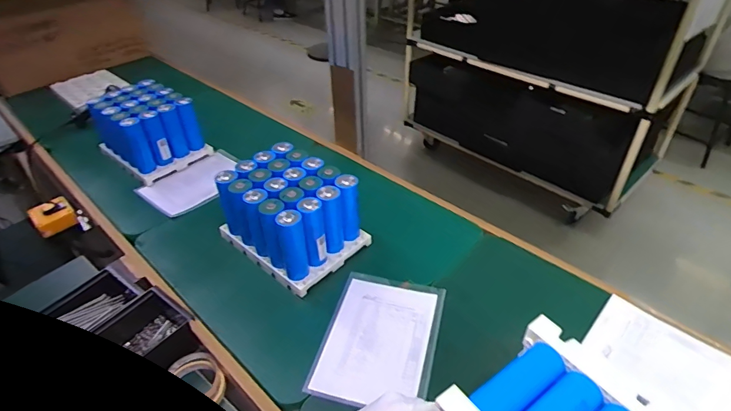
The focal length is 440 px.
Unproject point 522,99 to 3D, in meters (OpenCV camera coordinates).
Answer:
(0.751, -0.507, 2.116)

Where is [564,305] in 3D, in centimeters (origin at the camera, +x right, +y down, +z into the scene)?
(33.0, 16.5, 73.6)

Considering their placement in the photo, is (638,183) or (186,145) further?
(638,183)

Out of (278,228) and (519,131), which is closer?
(278,228)

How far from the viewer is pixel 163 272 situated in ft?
2.694

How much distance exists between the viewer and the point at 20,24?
132.7 cm

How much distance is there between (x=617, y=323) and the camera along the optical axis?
27.35 inches

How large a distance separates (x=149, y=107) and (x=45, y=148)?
391 mm

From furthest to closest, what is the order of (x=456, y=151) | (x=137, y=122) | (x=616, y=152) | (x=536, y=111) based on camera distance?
(x=456, y=151) → (x=536, y=111) → (x=616, y=152) → (x=137, y=122)

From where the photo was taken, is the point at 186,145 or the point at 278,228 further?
the point at 186,145

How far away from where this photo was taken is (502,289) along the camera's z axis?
790 mm

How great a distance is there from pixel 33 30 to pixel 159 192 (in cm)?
82.6

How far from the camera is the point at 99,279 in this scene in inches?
29.87

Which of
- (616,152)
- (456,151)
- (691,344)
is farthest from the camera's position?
(456,151)

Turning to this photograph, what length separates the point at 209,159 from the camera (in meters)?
1.111

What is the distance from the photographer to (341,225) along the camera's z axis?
785 mm

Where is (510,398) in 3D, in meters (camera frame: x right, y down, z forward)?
(0.143, 0.190, 0.437)

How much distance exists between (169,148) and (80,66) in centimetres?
83.4

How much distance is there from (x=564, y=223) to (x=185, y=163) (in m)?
1.800

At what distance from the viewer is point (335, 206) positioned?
29.36 inches

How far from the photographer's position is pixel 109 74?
1.739 meters

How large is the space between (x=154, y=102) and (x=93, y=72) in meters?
0.842

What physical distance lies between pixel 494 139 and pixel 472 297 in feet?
5.425
